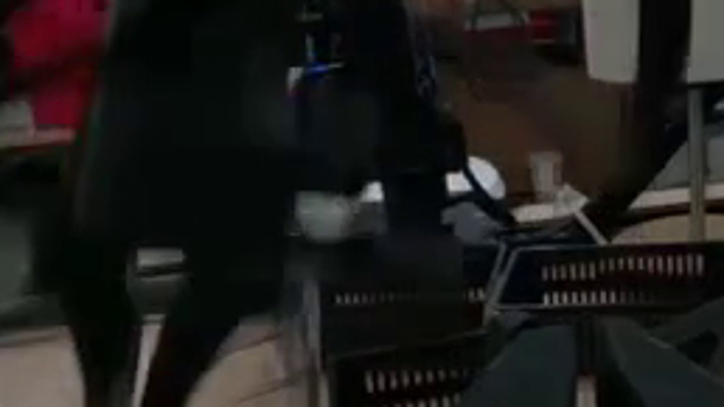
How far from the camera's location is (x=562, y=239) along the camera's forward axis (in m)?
0.79

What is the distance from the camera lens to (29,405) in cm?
65.6

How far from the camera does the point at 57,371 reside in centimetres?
70.2

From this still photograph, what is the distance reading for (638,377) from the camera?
8.5cm

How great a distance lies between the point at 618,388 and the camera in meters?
0.09
